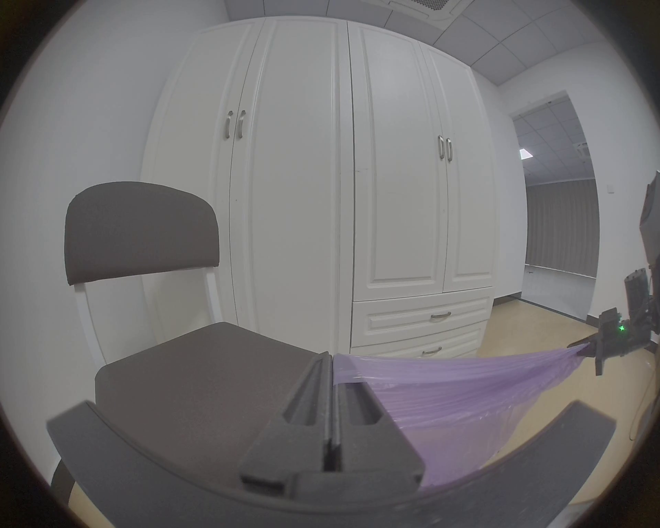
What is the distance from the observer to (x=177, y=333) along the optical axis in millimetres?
521

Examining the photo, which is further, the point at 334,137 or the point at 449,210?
the point at 449,210

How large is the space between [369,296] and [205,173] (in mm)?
692

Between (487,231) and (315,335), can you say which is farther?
(487,231)

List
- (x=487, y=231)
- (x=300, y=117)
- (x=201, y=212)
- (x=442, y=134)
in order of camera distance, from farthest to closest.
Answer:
(x=487, y=231)
(x=442, y=134)
(x=300, y=117)
(x=201, y=212)

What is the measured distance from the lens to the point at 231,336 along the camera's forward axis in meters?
0.372

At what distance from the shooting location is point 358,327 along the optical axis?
0.621 meters

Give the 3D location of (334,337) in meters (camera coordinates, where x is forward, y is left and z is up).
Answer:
(0.616, -0.015, -0.263)

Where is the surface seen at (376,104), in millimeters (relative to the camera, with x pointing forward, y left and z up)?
(511, -174, 594)

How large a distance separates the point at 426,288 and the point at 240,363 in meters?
0.660

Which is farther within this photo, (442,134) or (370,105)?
(442,134)

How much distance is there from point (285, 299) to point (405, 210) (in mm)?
510

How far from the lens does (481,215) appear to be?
25.51 inches

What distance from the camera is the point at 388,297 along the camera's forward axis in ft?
2.044

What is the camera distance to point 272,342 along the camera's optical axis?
36.8 centimetres

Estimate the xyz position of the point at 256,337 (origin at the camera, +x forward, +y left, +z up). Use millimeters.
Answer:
(384, 174, -171)

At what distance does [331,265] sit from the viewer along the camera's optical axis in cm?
57.4

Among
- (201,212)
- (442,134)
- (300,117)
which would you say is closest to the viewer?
(201,212)

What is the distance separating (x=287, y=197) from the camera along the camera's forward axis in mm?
521

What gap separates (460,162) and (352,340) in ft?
2.840

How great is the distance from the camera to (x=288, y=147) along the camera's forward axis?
49.6 cm

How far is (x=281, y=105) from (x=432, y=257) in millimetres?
778

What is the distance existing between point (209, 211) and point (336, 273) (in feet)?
1.391
